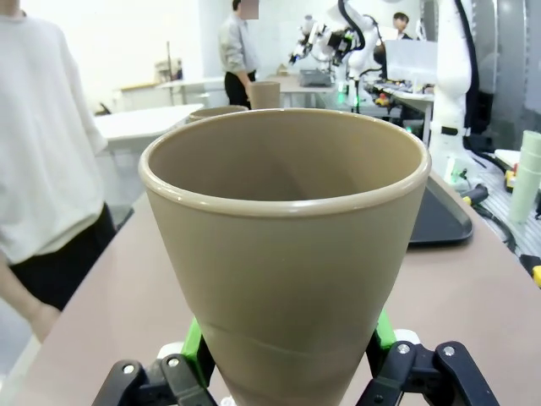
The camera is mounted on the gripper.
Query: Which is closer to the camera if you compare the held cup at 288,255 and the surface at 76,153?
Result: the held cup at 288,255
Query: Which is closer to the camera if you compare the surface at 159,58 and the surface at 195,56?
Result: the surface at 195,56
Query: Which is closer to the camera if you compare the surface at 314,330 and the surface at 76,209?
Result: the surface at 314,330
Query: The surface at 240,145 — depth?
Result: around 0.113 metres
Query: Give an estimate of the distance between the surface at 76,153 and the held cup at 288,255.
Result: around 0.632 metres
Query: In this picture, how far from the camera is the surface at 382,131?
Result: around 0.096 metres
